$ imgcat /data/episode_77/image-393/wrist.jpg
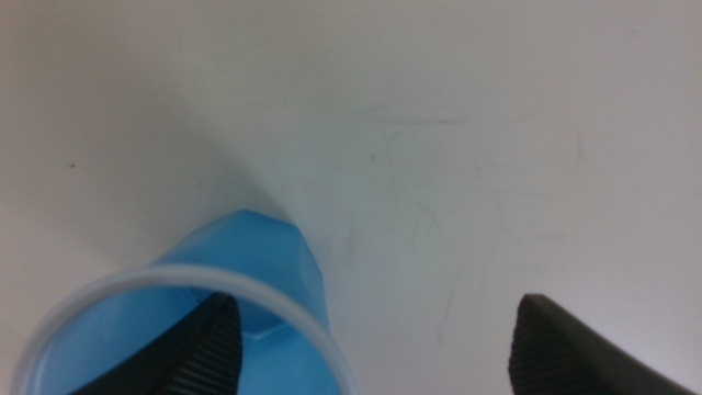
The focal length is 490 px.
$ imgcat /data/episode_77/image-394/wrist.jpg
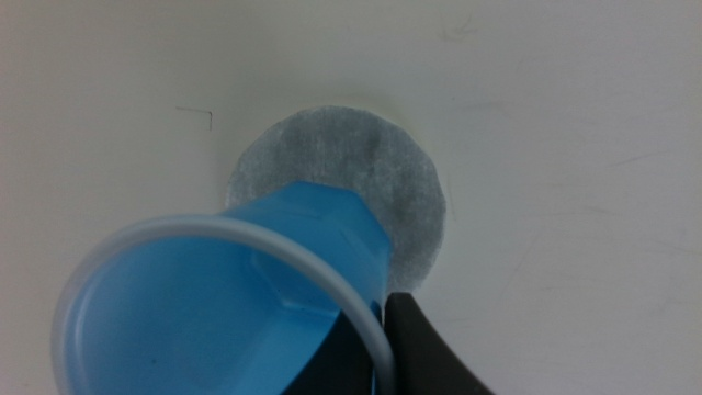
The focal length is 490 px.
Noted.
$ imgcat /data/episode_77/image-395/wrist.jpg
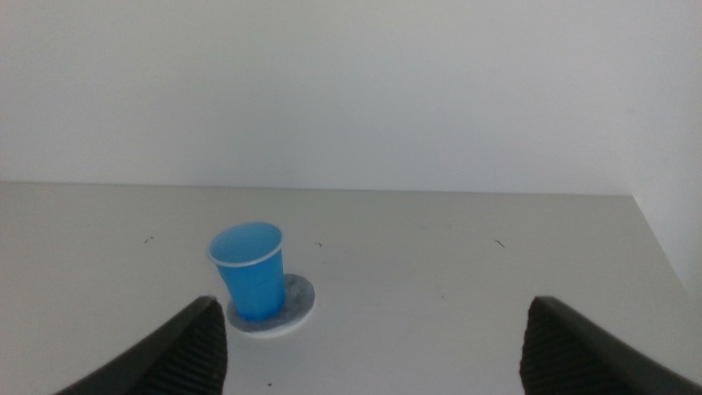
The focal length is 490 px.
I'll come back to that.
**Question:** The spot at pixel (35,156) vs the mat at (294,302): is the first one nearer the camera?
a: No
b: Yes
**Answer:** a

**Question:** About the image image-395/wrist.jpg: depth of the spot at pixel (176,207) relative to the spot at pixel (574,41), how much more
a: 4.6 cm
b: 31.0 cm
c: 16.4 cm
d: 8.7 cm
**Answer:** c

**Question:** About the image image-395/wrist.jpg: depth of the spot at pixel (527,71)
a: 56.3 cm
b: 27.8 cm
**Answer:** a

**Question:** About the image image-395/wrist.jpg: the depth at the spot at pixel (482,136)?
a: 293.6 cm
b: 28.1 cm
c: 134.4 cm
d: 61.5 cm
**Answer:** d

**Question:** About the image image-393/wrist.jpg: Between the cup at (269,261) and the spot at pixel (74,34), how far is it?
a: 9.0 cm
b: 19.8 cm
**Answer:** a

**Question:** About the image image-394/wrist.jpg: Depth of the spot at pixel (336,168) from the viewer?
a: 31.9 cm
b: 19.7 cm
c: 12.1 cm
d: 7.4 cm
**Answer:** b

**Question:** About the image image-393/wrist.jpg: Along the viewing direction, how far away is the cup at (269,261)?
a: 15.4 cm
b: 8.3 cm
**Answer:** a

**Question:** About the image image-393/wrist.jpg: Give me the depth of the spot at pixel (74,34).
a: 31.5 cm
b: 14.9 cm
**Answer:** b

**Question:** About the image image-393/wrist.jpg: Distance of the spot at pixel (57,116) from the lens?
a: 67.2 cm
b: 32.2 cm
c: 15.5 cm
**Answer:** c

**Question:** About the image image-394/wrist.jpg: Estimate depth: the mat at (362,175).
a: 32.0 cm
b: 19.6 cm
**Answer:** b

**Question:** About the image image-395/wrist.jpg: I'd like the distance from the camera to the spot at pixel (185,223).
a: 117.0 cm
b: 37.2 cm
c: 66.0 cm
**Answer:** c

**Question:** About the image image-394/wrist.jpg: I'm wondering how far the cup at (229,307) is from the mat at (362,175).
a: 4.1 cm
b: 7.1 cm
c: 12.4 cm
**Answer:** b

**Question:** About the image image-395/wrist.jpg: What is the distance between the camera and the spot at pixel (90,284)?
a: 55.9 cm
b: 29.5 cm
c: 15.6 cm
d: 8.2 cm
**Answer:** a

